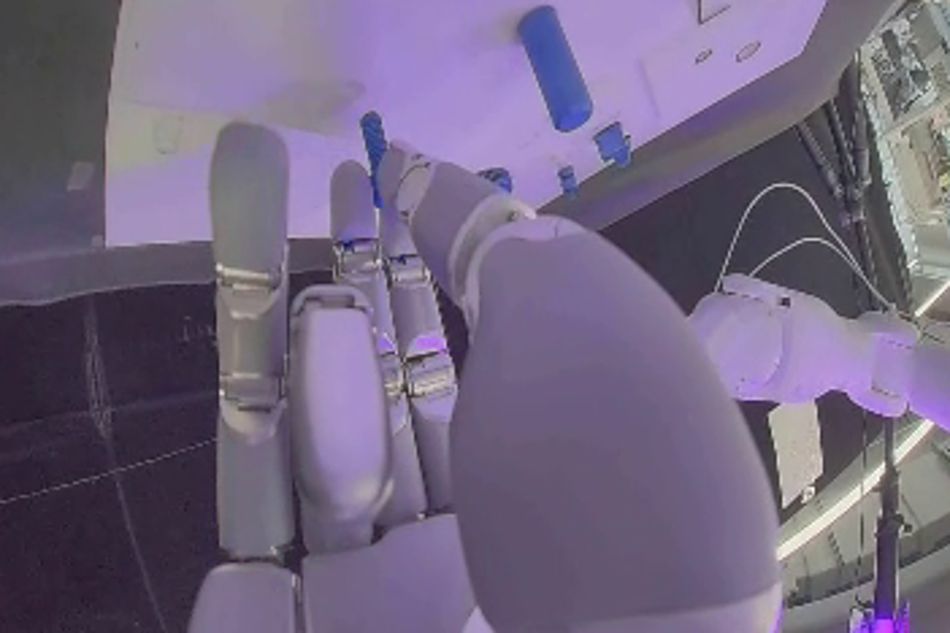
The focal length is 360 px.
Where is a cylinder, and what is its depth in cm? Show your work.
Location: (556, 66)
Edge pixels: (534, 8), (578, 128)
Size in the image = sqrt((578 - 534)^2 + (128 - 8)^2) = 128 px
True size ≈ 4.3 cm
Distance = focal length * true size / size in the image = 360 * 4.3 / 128 = 12.1 cm
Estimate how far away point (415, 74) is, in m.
0.142
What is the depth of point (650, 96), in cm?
23.8
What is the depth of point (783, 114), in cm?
45.1
